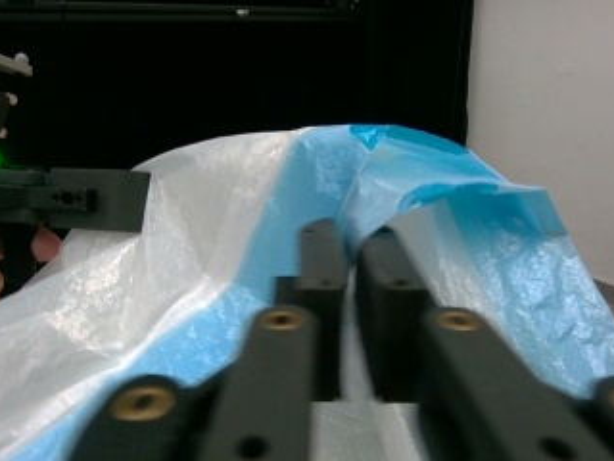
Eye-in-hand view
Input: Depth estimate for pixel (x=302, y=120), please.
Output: 1.5 metres
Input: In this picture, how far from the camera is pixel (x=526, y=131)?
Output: 1.6 metres
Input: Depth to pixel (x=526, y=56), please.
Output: 1.5 metres
